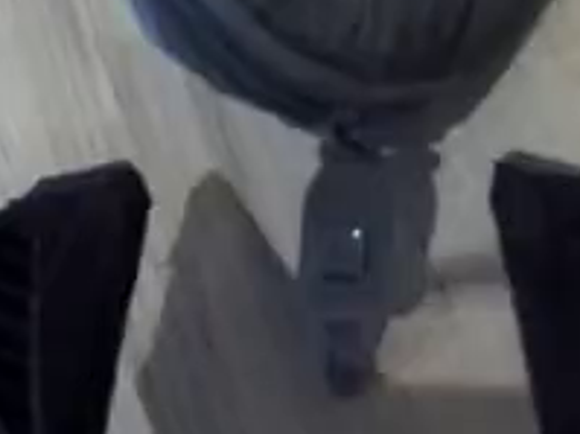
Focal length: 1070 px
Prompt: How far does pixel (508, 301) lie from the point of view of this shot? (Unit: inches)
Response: 8.2 inches

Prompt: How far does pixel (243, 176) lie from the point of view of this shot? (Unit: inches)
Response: 9.1 inches

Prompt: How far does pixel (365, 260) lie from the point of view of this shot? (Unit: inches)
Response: 8.0 inches

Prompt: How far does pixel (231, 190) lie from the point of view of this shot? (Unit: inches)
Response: 9.1 inches

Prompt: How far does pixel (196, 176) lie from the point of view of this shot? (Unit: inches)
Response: 9.2 inches

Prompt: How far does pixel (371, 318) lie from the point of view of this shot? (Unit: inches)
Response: 8.5 inches

